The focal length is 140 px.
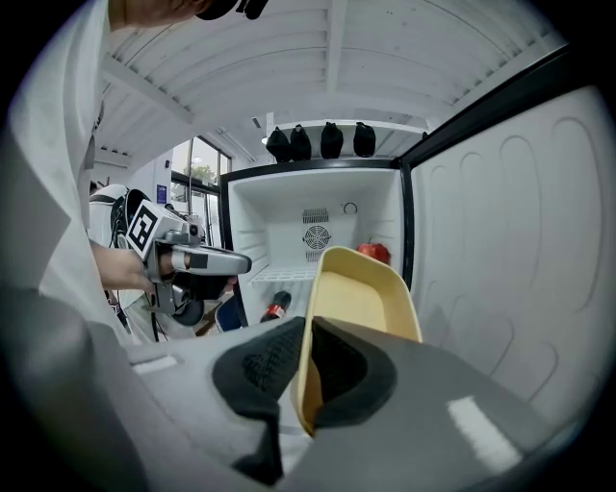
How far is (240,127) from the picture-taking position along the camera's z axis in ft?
13.012

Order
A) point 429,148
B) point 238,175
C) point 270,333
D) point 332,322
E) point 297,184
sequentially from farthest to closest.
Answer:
1. point 297,184
2. point 238,175
3. point 429,148
4. point 332,322
5. point 270,333

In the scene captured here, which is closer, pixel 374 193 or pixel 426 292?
pixel 426 292

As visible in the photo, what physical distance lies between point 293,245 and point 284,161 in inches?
27.31

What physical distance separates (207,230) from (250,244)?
5306 millimetres

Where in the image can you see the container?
[362, 298]

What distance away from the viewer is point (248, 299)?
0.340 meters

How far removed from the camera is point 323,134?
2.759 ft

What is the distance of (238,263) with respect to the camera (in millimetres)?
177

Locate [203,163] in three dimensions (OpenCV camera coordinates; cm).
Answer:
(-370.5, -285.3, 407.9)

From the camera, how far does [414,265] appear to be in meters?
0.240

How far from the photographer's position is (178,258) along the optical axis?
0.511ft

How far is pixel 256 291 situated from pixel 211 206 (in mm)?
5670

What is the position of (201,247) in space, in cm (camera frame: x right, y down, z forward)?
(-16.0, 0.4, 18.9)

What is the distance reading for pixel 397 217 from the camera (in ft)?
0.948

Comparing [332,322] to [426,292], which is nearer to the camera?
[332,322]

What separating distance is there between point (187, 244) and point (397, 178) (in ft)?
1.365

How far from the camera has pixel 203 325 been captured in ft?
4.495
